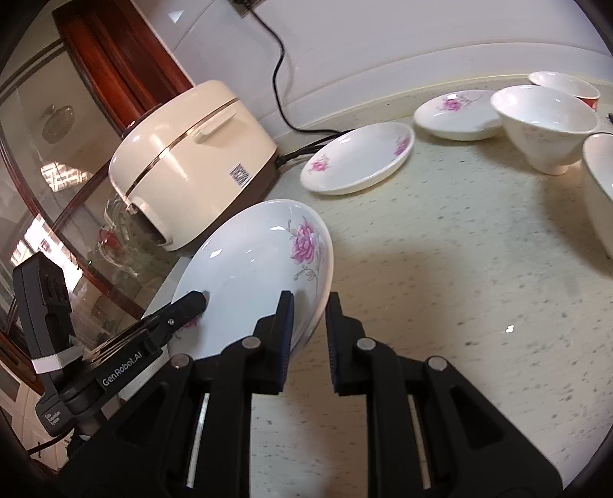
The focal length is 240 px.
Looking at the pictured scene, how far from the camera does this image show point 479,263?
12.5 centimetres

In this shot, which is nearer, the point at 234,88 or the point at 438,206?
the point at 438,206

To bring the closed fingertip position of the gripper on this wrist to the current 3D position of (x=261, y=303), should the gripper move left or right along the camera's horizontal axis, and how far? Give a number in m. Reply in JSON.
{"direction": "left", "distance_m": 0.035}

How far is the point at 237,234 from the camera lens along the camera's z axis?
0.204 meters

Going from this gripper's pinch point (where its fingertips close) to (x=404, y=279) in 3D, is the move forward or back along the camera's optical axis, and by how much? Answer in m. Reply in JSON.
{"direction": "forward", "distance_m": 0.022}

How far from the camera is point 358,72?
1.046 ft

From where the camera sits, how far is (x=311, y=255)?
15.1 cm

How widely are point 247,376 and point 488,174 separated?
236 millimetres

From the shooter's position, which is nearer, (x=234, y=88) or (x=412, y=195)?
(x=412, y=195)

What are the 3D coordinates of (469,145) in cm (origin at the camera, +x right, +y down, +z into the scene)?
(18.1, -10.9, 20.4)

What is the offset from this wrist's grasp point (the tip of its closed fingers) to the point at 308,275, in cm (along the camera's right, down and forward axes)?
(-0.1, -1.5, 1.9)

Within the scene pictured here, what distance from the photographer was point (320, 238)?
138 mm

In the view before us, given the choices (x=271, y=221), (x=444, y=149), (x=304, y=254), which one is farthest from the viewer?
(x=444, y=149)

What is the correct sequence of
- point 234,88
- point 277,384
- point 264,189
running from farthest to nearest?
point 234,88
point 264,189
point 277,384

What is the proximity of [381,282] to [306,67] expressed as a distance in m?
0.396

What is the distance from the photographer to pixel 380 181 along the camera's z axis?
24.2 cm

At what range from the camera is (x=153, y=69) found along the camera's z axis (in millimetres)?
376

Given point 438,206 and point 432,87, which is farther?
point 432,87

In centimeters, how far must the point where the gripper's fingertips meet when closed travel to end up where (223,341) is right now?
7.7

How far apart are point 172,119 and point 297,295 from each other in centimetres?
28.7

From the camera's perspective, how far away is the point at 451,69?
243 millimetres

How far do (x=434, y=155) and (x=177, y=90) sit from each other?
0.578 m

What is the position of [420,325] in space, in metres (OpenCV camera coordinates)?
(0.067, 0.050, 0.123)

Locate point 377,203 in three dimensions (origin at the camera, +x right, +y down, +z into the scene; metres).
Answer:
(0.067, -0.037, 0.219)

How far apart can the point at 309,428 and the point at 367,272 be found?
0.387 ft

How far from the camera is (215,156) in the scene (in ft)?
0.978

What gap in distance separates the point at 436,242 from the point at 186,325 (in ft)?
0.693
